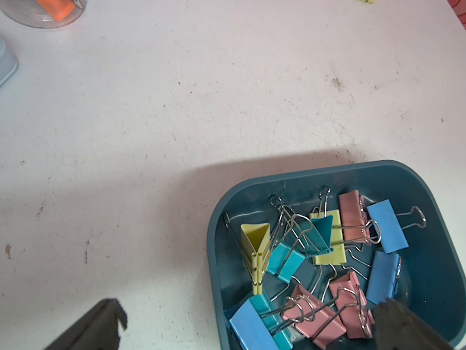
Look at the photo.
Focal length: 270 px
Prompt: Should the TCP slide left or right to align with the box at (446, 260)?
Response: right

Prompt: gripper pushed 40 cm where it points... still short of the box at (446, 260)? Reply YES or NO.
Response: NO

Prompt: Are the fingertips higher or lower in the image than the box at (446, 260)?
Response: lower

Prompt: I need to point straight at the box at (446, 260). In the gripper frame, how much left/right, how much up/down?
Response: 20.5 cm right; 12.2 cm down

